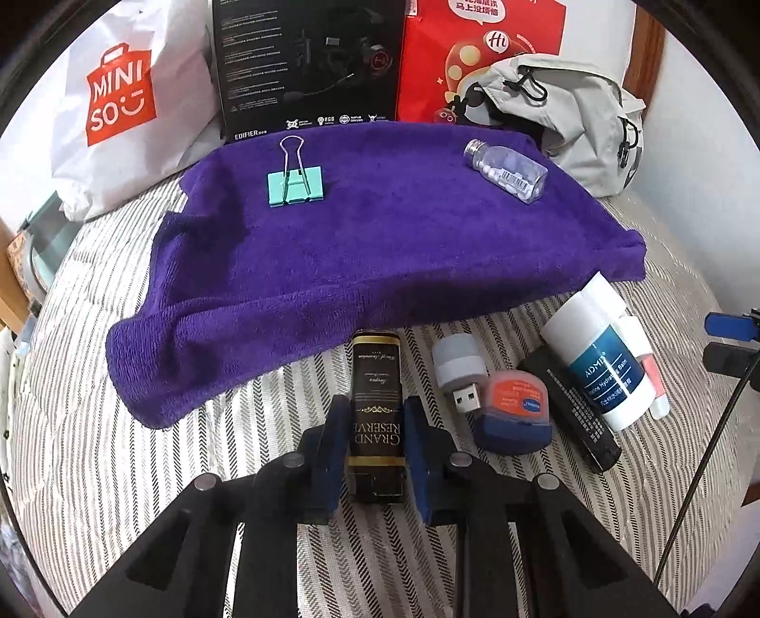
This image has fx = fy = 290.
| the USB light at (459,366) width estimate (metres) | 0.022 |
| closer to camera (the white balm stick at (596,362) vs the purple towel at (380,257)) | white balm stick |
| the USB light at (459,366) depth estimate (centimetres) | 11.9 |
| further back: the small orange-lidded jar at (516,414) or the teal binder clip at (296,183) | teal binder clip |
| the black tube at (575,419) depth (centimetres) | 11.6 |
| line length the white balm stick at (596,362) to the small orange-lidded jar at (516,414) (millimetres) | 56 |
